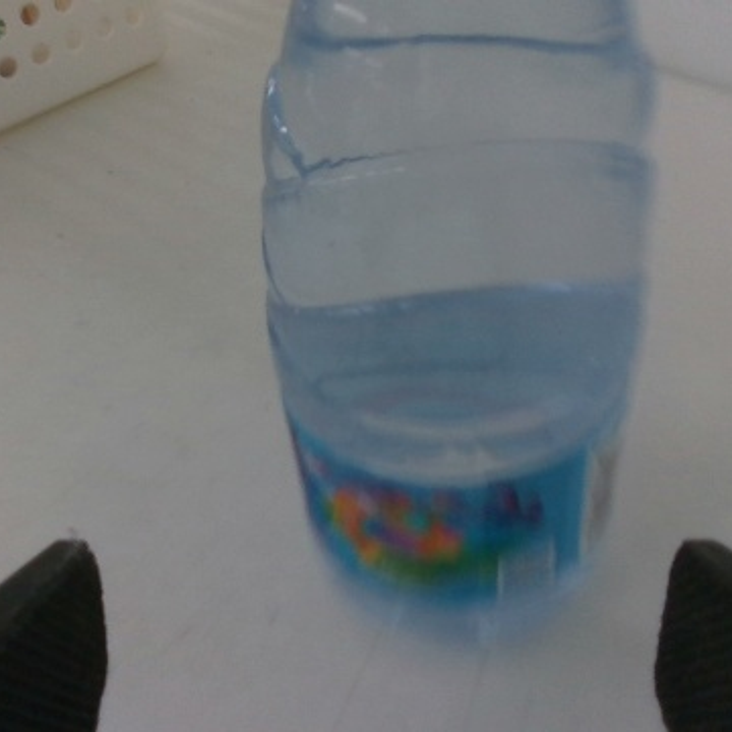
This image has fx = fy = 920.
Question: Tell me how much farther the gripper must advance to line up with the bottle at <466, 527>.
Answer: 6.8 cm

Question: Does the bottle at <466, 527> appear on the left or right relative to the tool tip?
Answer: right

